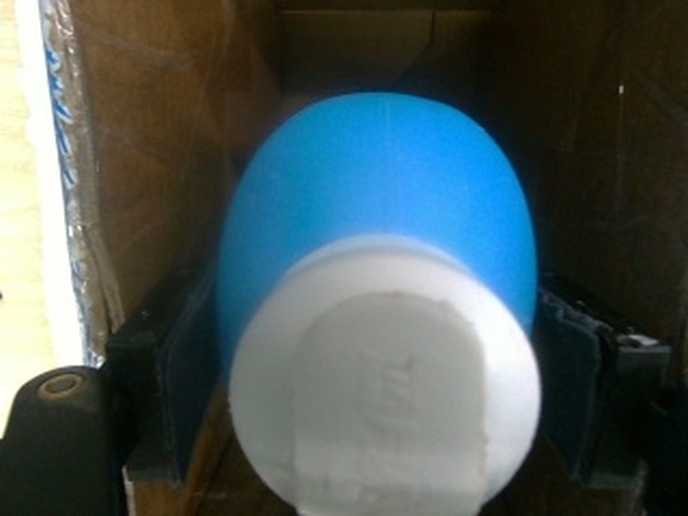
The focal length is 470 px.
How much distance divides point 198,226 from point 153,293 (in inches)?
1.37

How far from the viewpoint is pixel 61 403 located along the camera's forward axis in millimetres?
59

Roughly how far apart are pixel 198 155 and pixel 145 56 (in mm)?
32

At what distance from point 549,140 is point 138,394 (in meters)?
0.121

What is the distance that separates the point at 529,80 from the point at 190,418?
5.54 inches

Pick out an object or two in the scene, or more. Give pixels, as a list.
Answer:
- white cap [390, 373]

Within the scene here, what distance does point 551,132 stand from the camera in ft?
0.434

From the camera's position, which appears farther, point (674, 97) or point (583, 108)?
point (583, 108)

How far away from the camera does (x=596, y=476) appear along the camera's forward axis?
72 millimetres

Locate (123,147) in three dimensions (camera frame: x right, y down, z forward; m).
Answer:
(-0.039, -0.020, 0.080)

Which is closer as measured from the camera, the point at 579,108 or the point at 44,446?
the point at 44,446

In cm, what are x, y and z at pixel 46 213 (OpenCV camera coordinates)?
(-16.6, -2.5, 24.7)

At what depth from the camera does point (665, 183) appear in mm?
83

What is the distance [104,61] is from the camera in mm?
73

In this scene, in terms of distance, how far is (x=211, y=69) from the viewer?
12.0 cm

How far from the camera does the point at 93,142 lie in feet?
0.233

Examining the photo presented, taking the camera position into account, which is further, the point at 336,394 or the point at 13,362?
the point at 13,362

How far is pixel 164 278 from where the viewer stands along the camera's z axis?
8.3cm
